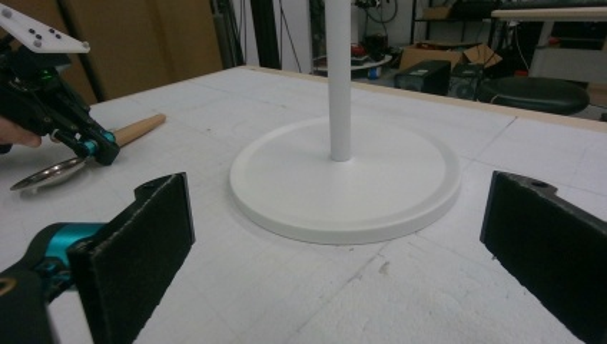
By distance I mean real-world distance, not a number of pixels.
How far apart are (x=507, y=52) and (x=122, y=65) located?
101.68 inches

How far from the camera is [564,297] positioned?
0.230ft

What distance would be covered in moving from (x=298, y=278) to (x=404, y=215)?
82mm

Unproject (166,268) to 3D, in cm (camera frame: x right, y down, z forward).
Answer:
(-3.4, 2.5, 7.8)

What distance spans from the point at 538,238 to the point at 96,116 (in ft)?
1.96

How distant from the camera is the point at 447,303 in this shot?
16.2 centimetres

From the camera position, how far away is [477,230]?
20.7cm

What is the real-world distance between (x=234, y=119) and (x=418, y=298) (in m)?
0.35

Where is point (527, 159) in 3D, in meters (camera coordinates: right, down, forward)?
(0.201, -0.011, 0.277)

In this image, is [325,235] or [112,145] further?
[112,145]

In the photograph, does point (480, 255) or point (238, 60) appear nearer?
point (480, 255)

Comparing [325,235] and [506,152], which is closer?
[325,235]

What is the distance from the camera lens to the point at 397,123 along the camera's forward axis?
0.34m

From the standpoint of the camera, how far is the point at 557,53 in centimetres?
158.9

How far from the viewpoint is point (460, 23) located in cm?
293.6

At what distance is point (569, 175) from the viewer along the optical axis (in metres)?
0.25

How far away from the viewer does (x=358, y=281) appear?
0.588 ft

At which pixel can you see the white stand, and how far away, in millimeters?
(344, 187), 245 millimeters
